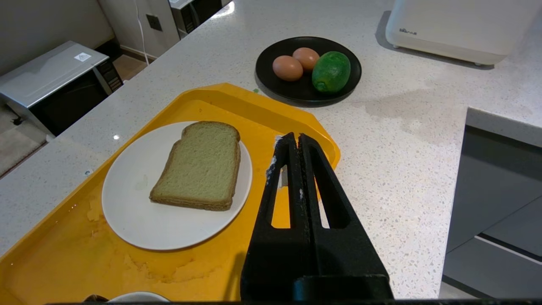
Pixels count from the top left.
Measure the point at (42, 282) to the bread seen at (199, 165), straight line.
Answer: 23 centimetres
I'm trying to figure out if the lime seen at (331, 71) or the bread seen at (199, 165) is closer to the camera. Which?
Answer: the bread
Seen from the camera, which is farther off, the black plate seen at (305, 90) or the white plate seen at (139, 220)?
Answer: the black plate
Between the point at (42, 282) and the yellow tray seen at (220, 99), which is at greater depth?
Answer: the yellow tray seen at (220, 99)
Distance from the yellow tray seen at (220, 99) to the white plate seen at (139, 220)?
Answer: 24 centimetres
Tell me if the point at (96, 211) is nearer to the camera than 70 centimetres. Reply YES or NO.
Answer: YES
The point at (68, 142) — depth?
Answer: 45 centimetres
